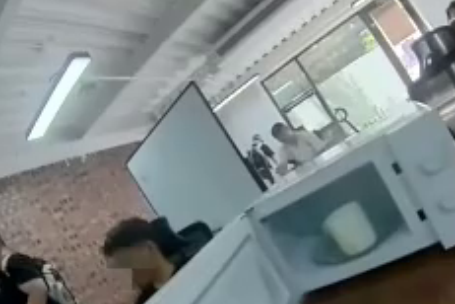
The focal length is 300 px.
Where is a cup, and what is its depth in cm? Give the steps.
Position in the image: (347, 235)
Endpoints: (337, 210), (364, 251)
Span in the image = sqrt((364 - 337)^2 + (251 - 210)^2) = 49 px
Actual span: about 10.7 cm
Depth = focal length * actual span / span in the image = 300 * 10.7 / 49 = 65.5 cm
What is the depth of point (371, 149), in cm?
52.8
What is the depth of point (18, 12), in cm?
168.2
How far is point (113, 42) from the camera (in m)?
2.797
